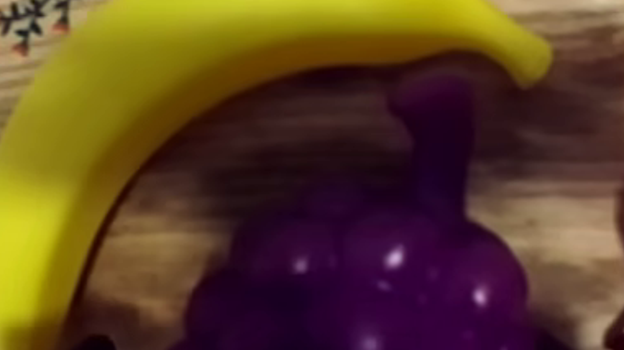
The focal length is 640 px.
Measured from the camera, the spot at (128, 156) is 13.5 cm away.
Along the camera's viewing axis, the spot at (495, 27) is 13.1 cm out.
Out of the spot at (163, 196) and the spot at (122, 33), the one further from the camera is the spot at (163, 196).
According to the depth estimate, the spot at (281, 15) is 12.4 cm from the camera.
